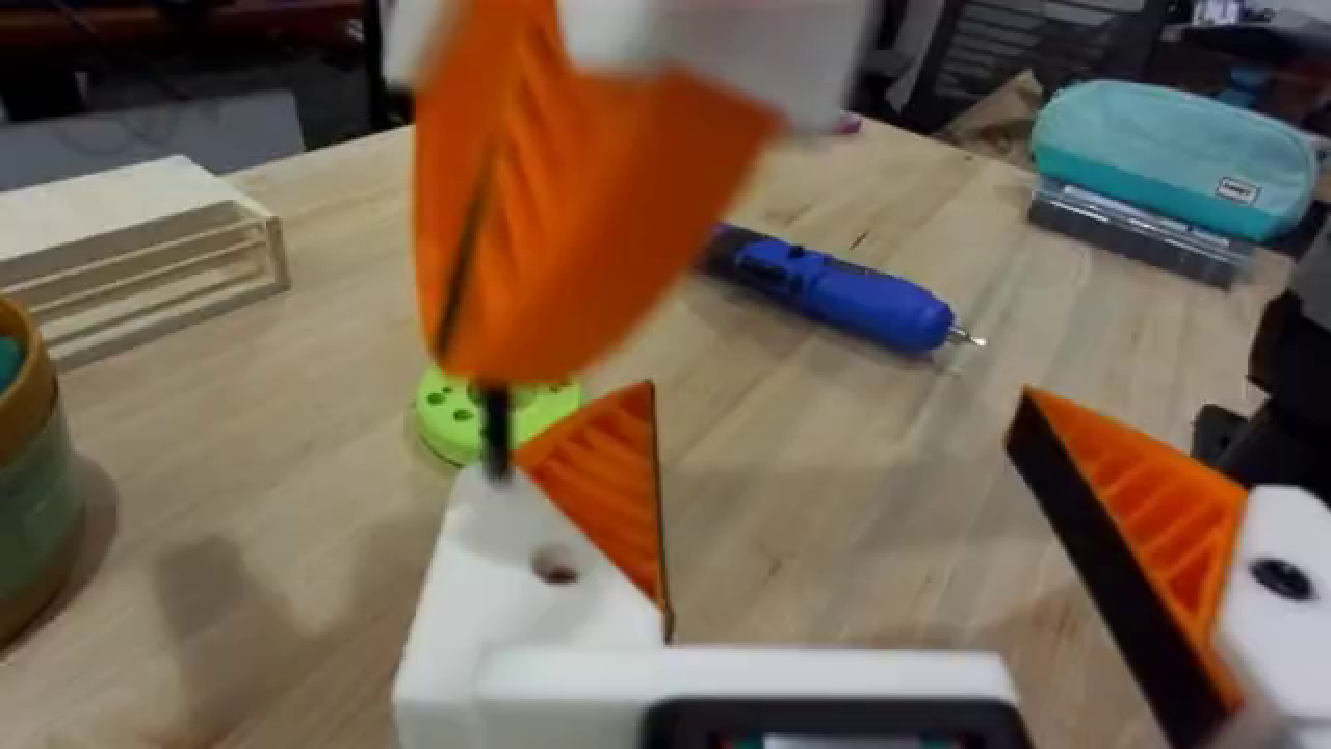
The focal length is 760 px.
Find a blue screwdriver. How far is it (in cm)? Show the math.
Location: (853, 298)
Edges: (835, 325), (857, 266)
Size in pixels = √((857 − 835)² + (325 − 266)²) = 63 px
Physical size ≈ 4.3 cm
Distance from the camera = focal length × physical size / size in pixels = 760 × 4.3 / 63 = 51.9 cm
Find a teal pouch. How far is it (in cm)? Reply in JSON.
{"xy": [1149, 144], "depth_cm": 72.4}
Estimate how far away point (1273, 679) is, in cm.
9.8
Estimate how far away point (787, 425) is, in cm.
44.8
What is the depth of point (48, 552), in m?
0.282
